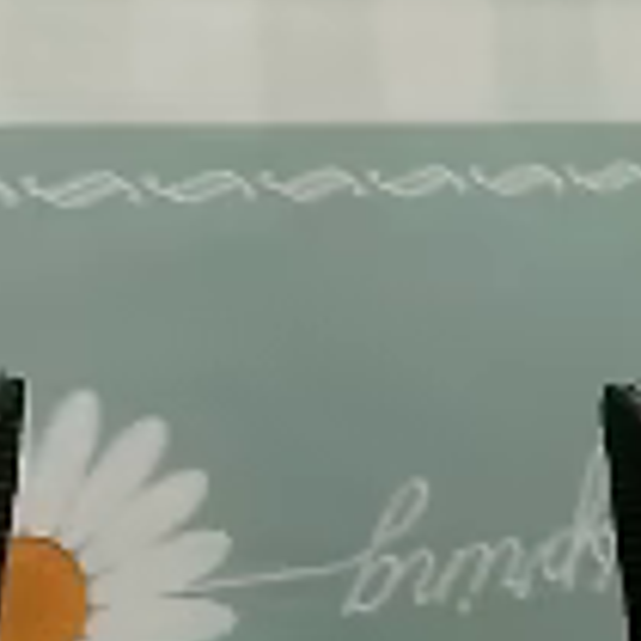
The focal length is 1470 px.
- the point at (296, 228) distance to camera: 16.7 inches
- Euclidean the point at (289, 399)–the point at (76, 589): 3.1 inches
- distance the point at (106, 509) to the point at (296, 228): 3.8 inches
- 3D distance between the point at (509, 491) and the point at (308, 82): 5.4 inches
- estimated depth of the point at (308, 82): 16.9 inches
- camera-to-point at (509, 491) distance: 17.5 inches
